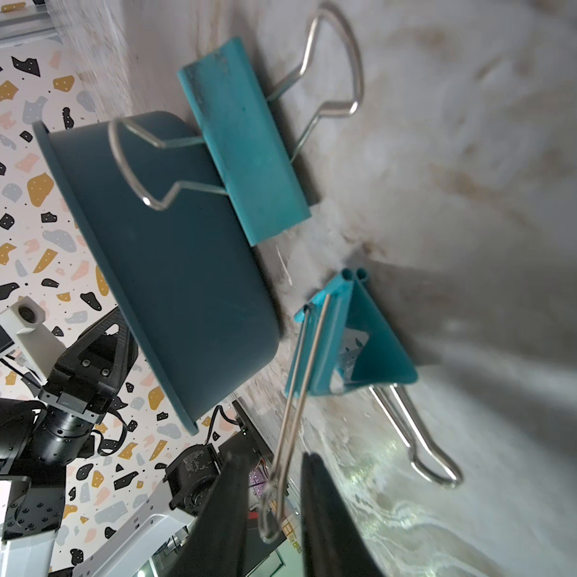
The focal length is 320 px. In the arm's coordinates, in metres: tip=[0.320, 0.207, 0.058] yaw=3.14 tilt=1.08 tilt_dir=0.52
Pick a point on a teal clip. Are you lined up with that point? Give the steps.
Teal clip: at (361, 340)
Spot straight below the gripper: (388, 390)
Offset right in the image ≈ -0.010 m
Offset up in the image ≈ 0.025 m
Image right, in the arm's axes = (cos(yaw), sin(yaw)) = (cos(3.14), sin(3.14)) = (-1.000, 0.002)
Image up, in the arm's axes = (-sin(yaw), cos(yaw)) = (-0.002, -1.000)
Move = offset right × image right + offset up × image up = -0.010 × (-1.000, 0.002) + 0.025 × (-0.002, -1.000) = (0.010, -0.025) m
Target = tip + move = (0.320, 0.207) + (0.010, -0.025) = (0.330, 0.182) m
Length of the move = √(0.010² + (-0.025)²) = 0.027 m
Lined up (within 0.02 m)? 0.027 ≥ 0.02, so no
